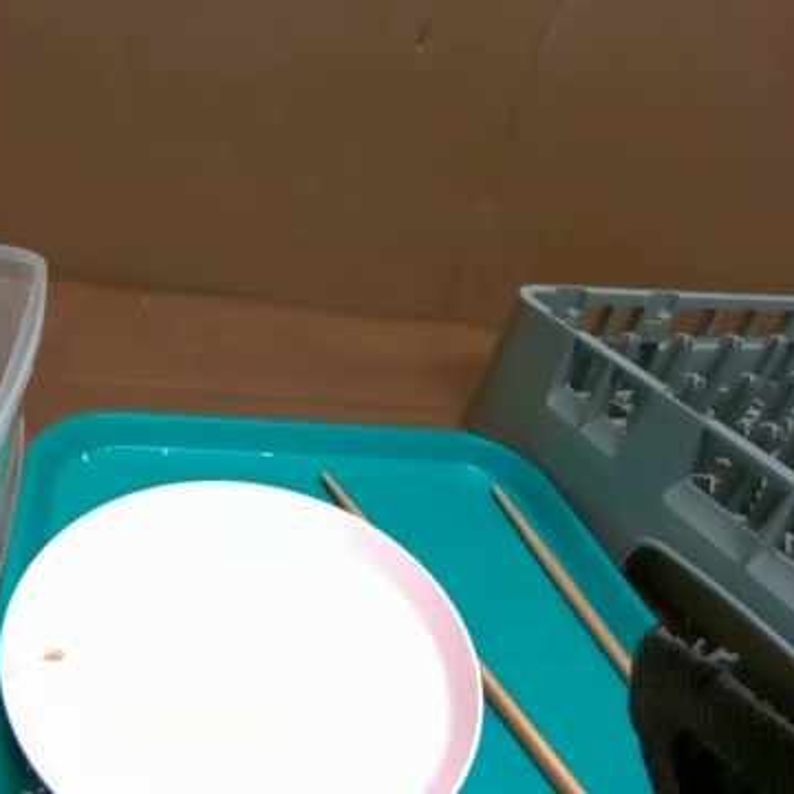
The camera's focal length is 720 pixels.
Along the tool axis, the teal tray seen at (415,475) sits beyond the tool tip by 0.302 m.
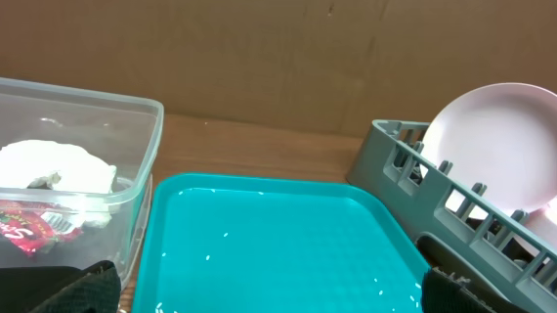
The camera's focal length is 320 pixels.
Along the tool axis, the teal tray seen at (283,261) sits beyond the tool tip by 0.181 m.
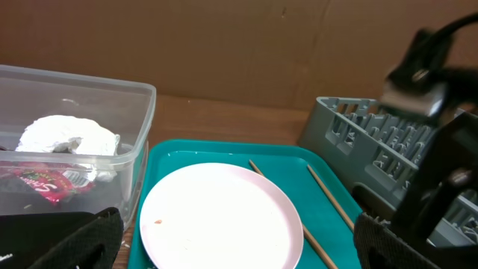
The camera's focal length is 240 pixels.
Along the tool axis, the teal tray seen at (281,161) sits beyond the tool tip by 0.302 m.
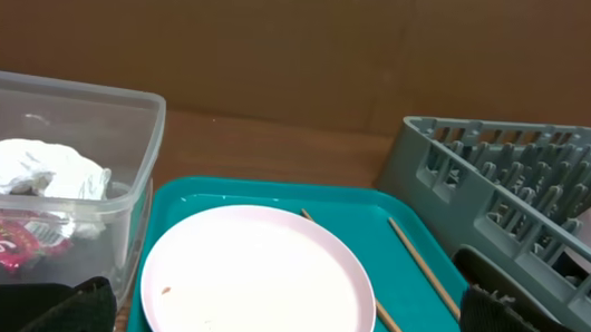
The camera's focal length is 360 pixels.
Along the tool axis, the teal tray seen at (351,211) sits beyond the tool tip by 0.304 m.
